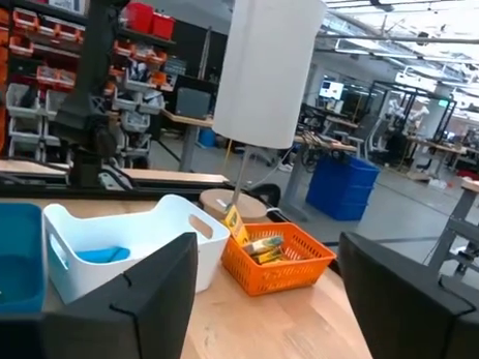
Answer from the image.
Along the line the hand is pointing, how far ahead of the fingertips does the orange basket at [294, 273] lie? 30.2 centimetres in the pointing direction.
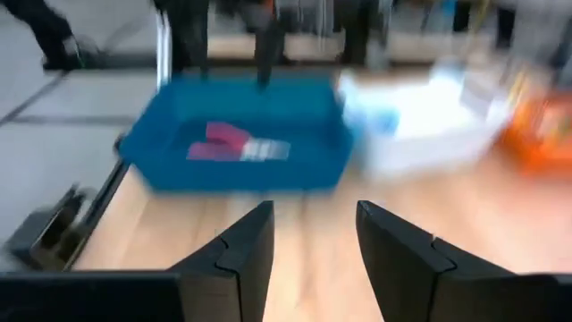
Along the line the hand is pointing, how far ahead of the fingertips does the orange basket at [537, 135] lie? 27.2 centimetres in the pointing direction.
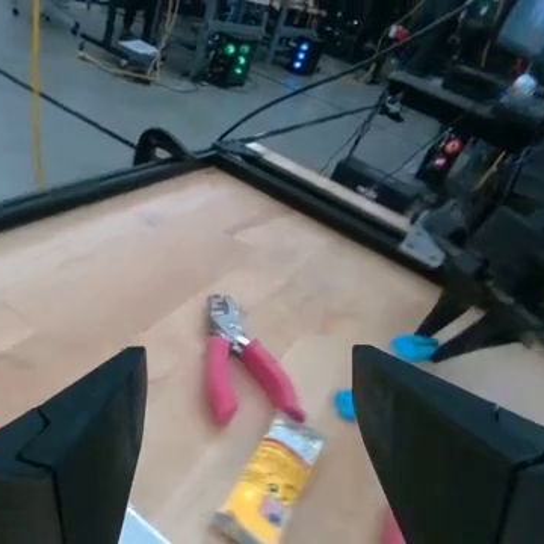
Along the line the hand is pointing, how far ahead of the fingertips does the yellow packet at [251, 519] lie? 10.0 centimetres in the pointing direction.
